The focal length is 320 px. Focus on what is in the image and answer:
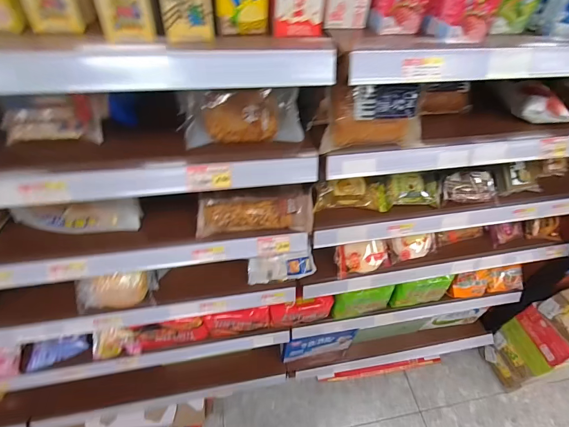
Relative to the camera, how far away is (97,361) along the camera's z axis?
91.9 centimetres

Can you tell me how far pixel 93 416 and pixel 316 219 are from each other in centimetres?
108.3

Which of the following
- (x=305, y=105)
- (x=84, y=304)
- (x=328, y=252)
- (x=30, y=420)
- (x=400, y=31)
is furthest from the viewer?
(x=30, y=420)

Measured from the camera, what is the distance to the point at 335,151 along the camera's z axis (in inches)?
22.16

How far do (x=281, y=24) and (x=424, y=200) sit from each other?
1.631 feet

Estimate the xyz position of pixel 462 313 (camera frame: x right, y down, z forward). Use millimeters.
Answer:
(701, 395, 1265)

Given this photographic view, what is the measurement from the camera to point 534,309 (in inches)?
44.65

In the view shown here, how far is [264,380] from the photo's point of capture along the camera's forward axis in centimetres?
125.6

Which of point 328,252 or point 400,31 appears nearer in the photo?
point 400,31

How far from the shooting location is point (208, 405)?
119.5cm

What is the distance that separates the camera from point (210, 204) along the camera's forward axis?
663 mm

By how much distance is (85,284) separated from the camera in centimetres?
73.3

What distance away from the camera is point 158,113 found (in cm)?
64.9

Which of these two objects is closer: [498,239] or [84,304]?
[84,304]

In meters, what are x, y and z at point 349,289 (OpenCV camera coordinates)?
(0.180, 0.211, 0.891)

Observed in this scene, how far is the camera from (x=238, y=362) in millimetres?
1220

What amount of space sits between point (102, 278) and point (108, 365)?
1.145 ft

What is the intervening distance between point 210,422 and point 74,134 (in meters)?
1.117

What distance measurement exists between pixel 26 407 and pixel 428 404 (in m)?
1.452

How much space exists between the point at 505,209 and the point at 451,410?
941mm

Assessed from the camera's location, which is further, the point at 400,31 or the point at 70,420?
the point at 70,420

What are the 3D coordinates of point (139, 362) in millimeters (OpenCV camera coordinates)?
(-432, 443, 956)

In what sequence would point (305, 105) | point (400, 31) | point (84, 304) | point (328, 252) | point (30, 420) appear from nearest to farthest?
point (400, 31), point (305, 105), point (84, 304), point (328, 252), point (30, 420)
